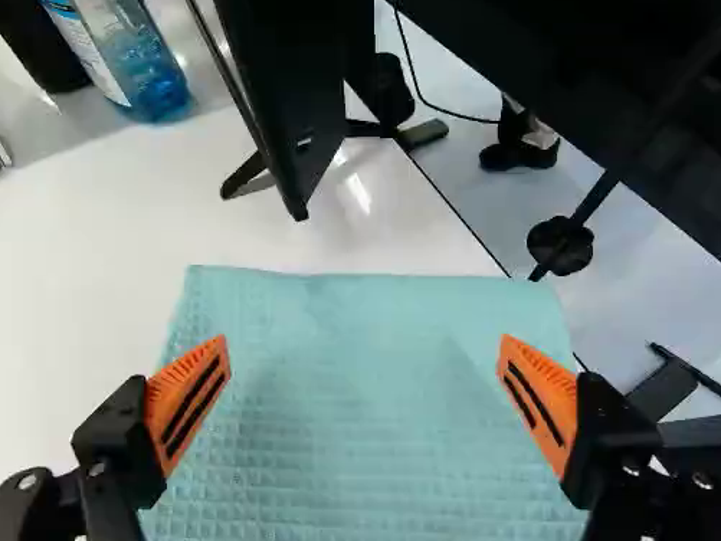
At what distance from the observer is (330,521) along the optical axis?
0.562 feet

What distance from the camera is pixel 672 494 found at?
10.0 centimetres

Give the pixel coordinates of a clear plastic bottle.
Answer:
(157, 81)

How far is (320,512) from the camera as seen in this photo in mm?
173

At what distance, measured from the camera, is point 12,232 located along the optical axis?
269mm

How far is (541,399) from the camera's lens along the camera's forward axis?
0.457ft

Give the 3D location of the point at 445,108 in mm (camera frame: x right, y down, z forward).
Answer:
(362, -693, 1458)

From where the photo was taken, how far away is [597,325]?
3.351 ft

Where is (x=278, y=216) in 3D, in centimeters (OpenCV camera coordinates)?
(-6.4, -4.3, 26.7)

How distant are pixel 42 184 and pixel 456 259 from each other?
355mm

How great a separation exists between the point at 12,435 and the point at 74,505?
6.24 inches

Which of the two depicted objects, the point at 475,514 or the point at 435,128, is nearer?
the point at 475,514

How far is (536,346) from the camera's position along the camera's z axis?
0.206 metres

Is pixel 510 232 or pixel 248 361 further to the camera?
pixel 510 232

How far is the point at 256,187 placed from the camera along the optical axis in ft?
0.924

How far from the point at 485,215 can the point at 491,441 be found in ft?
3.715

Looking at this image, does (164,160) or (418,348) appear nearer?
(418,348)

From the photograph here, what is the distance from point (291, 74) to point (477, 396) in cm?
19.2
